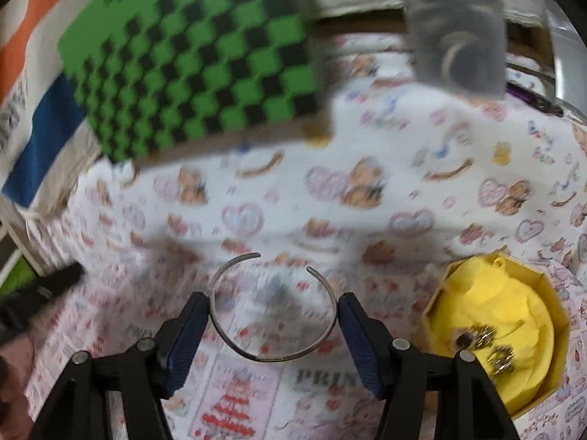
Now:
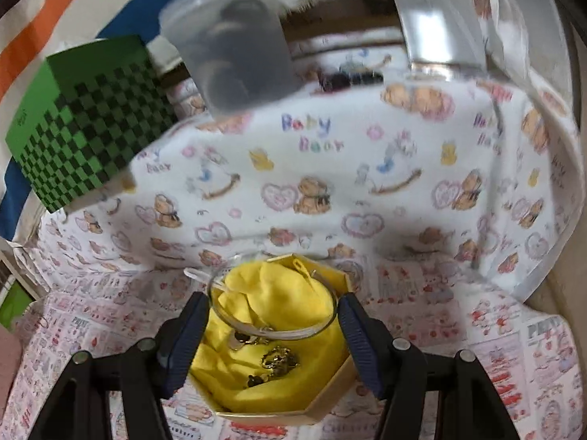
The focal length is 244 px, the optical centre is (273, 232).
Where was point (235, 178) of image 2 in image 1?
[467, 164]
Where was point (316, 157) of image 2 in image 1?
[538, 166]
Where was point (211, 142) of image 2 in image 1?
[467, 117]
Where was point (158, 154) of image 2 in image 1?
[395, 104]
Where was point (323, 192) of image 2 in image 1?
[523, 196]
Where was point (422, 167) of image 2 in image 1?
[576, 191]
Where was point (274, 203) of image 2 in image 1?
[485, 199]
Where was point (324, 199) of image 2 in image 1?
[519, 203]
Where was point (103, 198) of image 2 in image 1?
[242, 149]
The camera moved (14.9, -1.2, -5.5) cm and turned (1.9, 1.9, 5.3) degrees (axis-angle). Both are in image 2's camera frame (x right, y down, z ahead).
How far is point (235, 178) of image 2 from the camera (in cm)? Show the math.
Same point in image 1: (467, 164)
Lens distortion: too large to triangulate
Depth ≈ 17.9 cm
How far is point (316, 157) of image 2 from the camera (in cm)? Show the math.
Same point in image 1: (538, 166)
Lens distortion: too large to triangulate
Depth ≈ 14.9 cm
